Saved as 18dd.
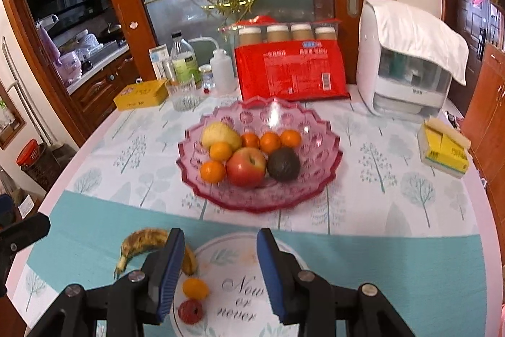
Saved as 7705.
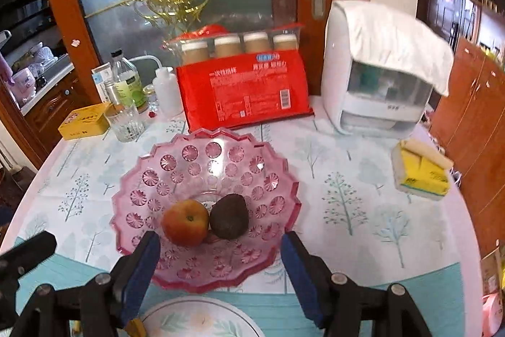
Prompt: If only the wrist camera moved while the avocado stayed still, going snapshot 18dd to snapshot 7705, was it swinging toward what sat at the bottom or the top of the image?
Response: the top

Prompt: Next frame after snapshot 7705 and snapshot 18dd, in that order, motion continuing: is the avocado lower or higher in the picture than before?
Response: higher

